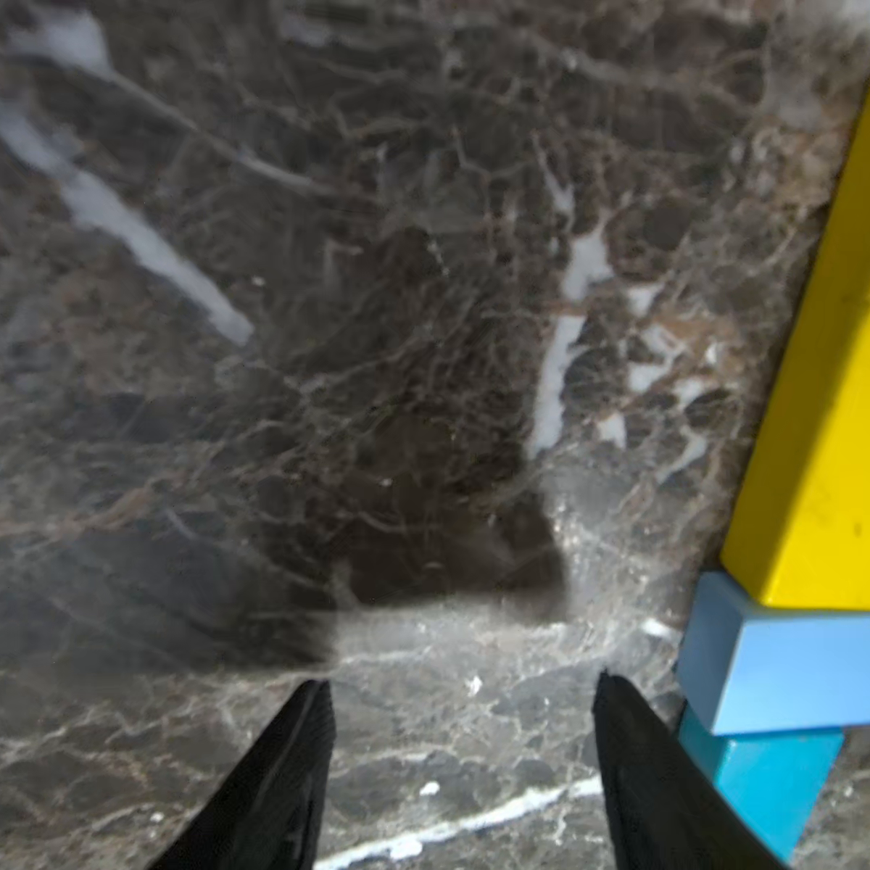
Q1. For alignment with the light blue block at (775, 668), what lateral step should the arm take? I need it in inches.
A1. Roughly 2.5in right.

